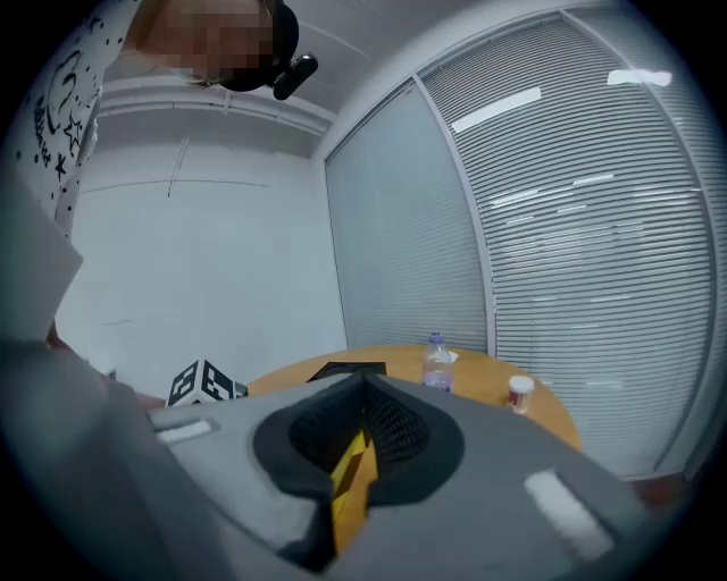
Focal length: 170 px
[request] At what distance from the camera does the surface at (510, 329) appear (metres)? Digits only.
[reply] 0.591
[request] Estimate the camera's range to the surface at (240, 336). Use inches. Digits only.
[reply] 43.8
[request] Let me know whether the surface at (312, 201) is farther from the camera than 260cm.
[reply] no
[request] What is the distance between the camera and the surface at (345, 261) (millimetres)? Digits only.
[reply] 1386
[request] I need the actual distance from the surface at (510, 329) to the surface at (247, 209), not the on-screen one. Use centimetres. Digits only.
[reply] 197.5
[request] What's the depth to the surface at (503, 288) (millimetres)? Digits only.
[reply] 609
